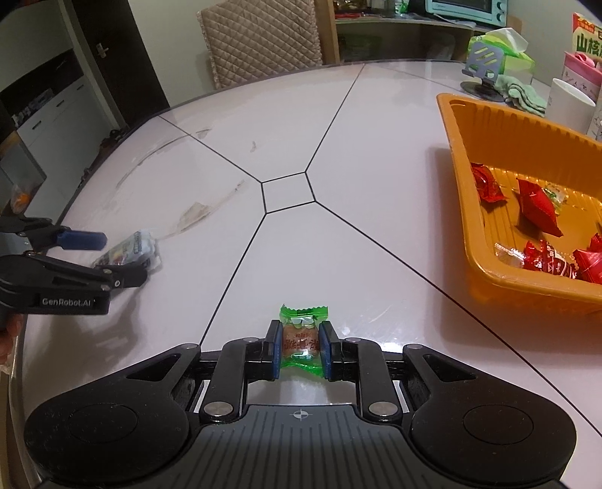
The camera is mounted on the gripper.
Which one is closer to the lens, the green-wrapped candy at [303, 340] or the point at [523, 170], in this image?
[1] the point at [523, 170] [2] the green-wrapped candy at [303, 340]
2

Which one is closer to the lens, the orange tray at [463, 158] or the point at [467, 70], in this image?
[1] the point at [467, 70] [2] the orange tray at [463, 158]
2

Which one is closer to the lens, the point at [101, 146] or the point at [426, 101], in this image?
[1] the point at [101, 146] [2] the point at [426, 101]
2

Which one is closer to the lens, the point at [327, 211] or the point at [184, 95], in this image?
[1] the point at [184, 95] [2] the point at [327, 211]
2

